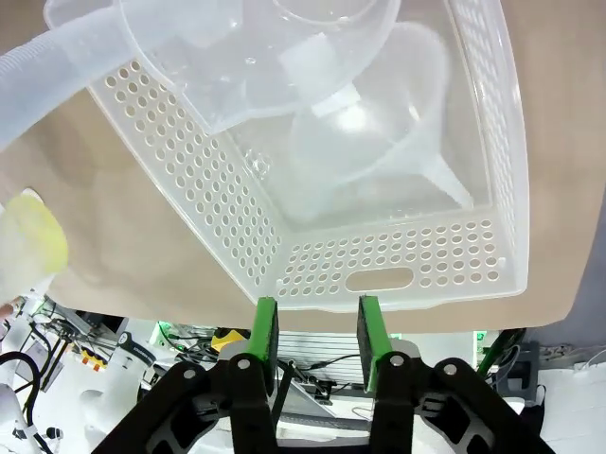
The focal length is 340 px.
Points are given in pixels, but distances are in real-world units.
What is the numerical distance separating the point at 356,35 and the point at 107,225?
396 millimetres

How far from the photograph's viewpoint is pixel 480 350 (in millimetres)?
551

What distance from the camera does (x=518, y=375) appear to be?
179.8 centimetres

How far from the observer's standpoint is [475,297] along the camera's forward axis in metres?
0.21

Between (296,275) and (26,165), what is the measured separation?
42.7cm

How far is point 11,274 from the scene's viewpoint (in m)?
0.27

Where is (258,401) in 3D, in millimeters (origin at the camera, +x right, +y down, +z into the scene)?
(-13, 48, 88)

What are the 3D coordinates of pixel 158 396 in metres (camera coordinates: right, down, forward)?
(-0.043, 0.049, 0.086)

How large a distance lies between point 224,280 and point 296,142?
9.28 inches

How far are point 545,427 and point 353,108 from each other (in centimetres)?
252.8

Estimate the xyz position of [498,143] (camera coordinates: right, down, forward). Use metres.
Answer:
(0.121, -0.055, 0.186)

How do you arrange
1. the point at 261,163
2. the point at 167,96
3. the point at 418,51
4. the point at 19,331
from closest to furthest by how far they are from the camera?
the point at 418,51 → the point at 167,96 → the point at 261,163 → the point at 19,331

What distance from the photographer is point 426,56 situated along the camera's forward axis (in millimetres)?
183

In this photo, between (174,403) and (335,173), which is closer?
(174,403)

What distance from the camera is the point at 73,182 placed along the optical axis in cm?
36.9

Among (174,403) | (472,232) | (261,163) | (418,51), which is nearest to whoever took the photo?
(174,403)

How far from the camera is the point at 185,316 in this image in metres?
0.55

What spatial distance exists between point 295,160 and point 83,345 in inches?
83.72

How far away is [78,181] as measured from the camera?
1.193ft

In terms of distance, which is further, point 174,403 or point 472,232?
point 472,232

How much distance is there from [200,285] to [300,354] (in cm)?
49.3

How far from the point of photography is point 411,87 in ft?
0.66

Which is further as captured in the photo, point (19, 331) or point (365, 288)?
point (19, 331)
